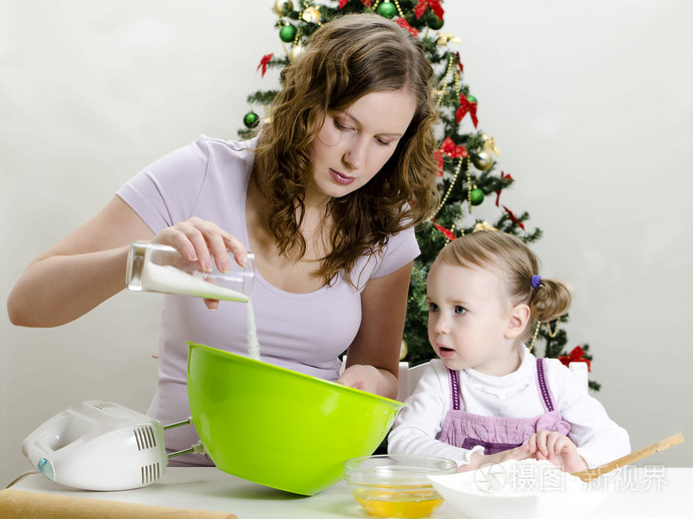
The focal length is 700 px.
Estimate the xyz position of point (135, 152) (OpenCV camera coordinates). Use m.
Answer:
(-0.94, -0.48, 3.13)

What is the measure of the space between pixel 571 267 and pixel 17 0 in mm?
2699

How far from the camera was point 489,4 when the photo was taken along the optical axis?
319 centimetres

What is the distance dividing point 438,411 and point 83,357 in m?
2.27

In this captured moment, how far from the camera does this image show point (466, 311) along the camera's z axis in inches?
51.1

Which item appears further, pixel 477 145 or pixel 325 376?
pixel 477 145

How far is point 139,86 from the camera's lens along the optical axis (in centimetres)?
313

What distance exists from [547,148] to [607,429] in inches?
84.5

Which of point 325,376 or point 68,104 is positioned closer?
point 325,376

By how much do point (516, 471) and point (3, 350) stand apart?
2.81 m

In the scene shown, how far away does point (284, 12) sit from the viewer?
8.41ft

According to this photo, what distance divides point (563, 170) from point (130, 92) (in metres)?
1.96

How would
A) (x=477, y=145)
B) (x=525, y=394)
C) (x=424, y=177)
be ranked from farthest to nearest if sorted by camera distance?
(x=477, y=145) → (x=424, y=177) → (x=525, y=394)

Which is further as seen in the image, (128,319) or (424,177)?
(128,319)

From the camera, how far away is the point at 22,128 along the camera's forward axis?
119 inches

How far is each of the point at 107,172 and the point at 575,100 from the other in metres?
2.11

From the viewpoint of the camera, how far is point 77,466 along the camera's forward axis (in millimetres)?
874

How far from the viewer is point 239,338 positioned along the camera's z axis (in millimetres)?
1378

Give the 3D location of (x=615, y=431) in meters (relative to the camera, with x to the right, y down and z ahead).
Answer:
(0.47, 0.30, 1.22)

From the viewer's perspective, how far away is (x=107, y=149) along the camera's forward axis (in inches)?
122

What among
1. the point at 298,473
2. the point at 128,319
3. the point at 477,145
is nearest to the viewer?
the point at 298,473

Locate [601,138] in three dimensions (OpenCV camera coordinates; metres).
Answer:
(1.14, -0.54, 3.14)

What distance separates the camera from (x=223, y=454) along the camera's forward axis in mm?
894
